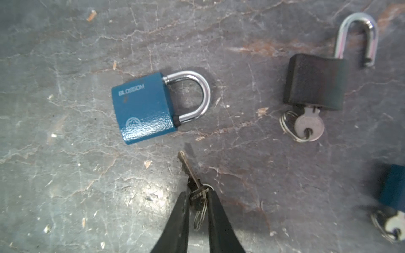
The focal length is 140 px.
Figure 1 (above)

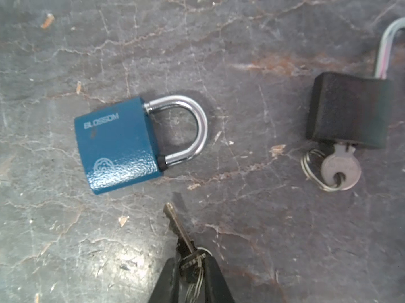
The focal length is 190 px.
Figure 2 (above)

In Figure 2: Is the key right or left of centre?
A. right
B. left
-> A.
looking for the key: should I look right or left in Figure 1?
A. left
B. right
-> B.
